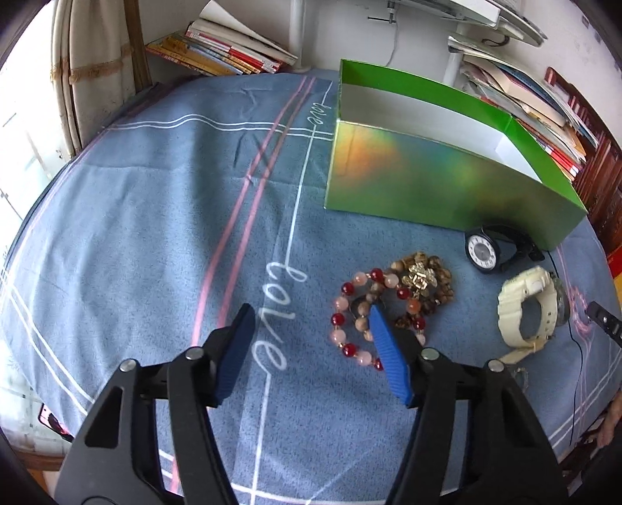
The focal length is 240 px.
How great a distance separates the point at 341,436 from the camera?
9.4cm

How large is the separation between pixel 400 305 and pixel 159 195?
0.210 m

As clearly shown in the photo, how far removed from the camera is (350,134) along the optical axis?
12.0cm

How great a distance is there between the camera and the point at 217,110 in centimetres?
27.5

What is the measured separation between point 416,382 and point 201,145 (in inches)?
10.26

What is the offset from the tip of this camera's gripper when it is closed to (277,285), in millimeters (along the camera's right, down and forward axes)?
(-20, -12, 10)

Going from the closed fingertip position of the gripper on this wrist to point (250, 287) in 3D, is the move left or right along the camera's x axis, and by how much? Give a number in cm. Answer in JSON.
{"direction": "left", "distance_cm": 3.6}

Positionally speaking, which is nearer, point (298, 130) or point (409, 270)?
point (409, 270)

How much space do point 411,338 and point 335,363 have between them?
0.051m

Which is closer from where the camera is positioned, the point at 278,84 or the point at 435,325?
the point at 435,325

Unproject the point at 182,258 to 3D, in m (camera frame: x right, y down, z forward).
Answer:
(-0.086, 0.008, 0.145)

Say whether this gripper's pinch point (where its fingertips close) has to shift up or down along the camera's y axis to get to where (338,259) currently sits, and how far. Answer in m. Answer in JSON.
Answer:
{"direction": "up", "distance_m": 0.027}

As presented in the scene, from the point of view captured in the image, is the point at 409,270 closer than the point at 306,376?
No

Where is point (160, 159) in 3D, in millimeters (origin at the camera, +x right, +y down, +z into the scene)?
(-162, -95, 210)

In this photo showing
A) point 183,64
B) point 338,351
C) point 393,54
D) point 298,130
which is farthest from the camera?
point 393,54

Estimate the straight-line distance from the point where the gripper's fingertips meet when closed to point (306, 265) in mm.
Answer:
30

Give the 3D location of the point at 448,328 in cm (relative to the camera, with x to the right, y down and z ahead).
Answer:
(8.8, 5.2, 12.8)

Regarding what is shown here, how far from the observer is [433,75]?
415mm

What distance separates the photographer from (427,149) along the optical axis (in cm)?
11.8

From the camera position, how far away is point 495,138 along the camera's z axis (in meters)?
0.259

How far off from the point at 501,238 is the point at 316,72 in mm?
481

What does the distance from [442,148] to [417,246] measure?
0.074 metres

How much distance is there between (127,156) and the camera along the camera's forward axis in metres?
0.218

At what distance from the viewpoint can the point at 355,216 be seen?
0.176 m

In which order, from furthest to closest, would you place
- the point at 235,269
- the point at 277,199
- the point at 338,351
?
the point at 277,199 > the point at 235,269 > the point at 338,351

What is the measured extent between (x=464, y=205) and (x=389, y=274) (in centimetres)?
8.2

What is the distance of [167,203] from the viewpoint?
0.173m
